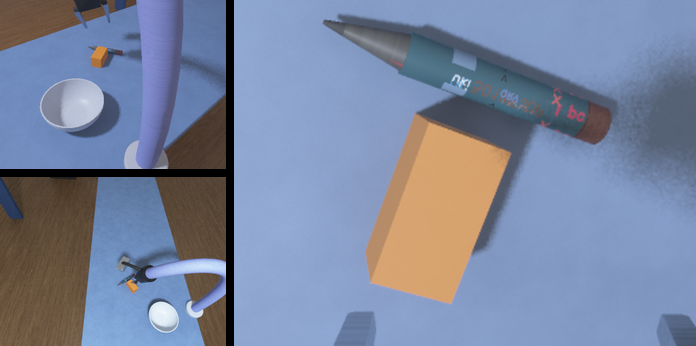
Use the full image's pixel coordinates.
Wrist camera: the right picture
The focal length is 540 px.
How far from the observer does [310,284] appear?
238 mm

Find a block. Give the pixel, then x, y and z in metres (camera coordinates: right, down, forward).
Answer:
(434, 210), at (-0.012, 0.015, 0.206)

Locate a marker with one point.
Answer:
(481, 82)

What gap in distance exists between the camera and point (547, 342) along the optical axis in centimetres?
27.3

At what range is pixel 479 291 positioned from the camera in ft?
0.846

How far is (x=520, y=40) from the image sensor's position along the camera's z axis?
0.238m

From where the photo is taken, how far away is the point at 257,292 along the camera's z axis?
0.233 meters
